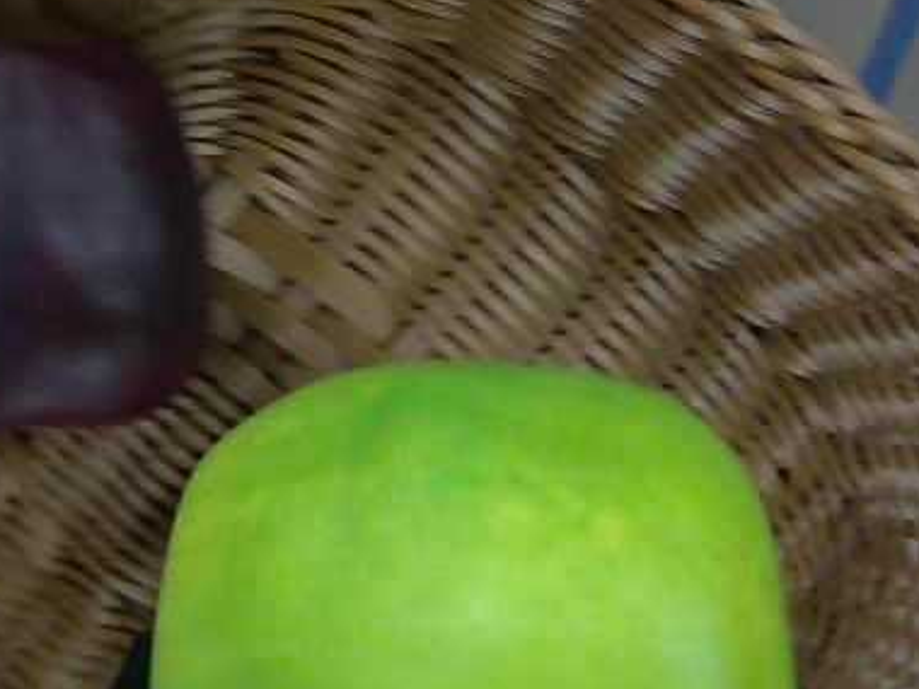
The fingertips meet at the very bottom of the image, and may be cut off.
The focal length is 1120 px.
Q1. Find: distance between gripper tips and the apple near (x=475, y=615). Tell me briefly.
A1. I'd put it at 4.0 cm.

